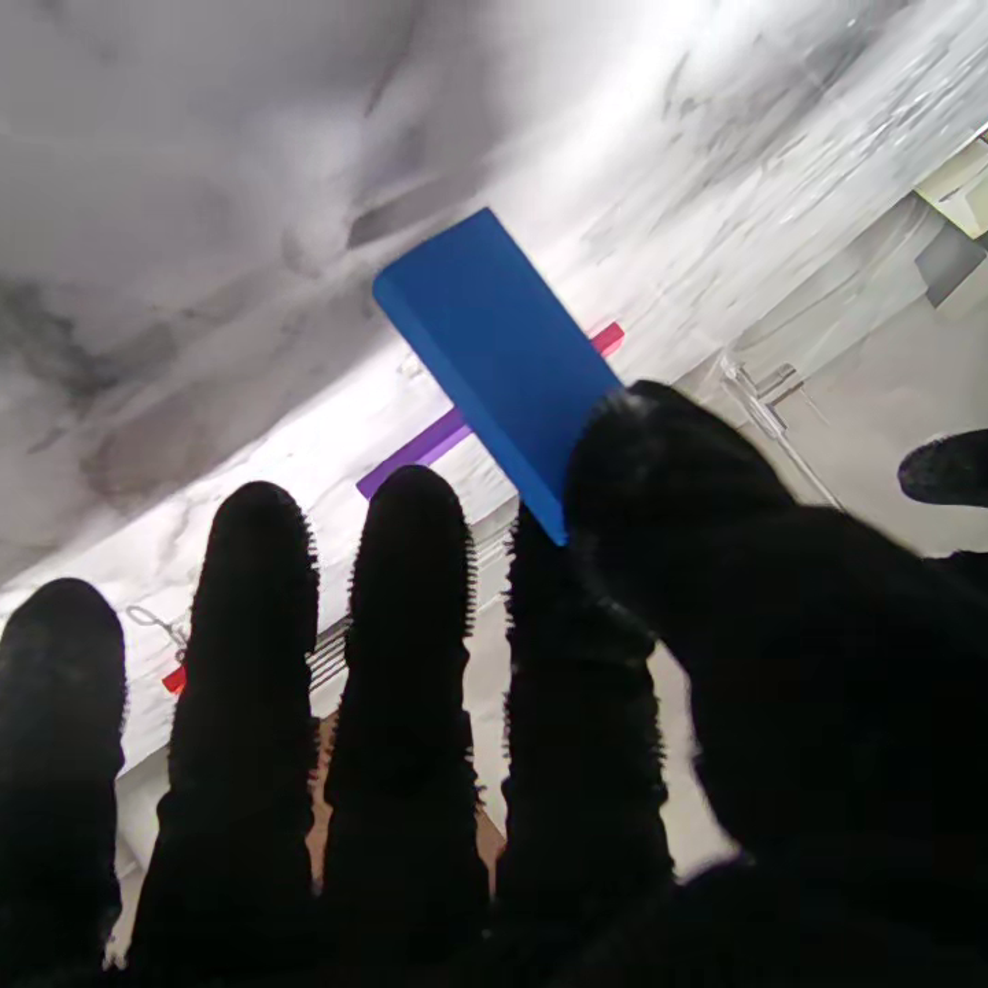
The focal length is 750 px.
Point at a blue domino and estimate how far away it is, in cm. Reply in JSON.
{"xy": [463, 292], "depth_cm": 9.8}
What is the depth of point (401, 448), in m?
0.231
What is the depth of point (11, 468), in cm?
9.6
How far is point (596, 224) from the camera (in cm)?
16.9
